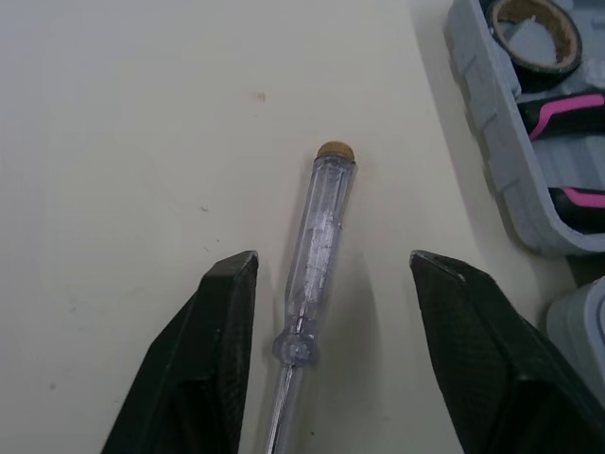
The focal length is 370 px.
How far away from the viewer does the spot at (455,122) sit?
~14.8 centimetres
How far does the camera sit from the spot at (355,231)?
~12.6 centimetres
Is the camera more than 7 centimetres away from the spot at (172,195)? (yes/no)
yes
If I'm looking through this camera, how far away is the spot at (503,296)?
~7.1 centimetres
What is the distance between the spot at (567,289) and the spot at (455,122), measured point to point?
~7.3 centimetres
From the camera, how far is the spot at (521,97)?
~14.6 centimetres
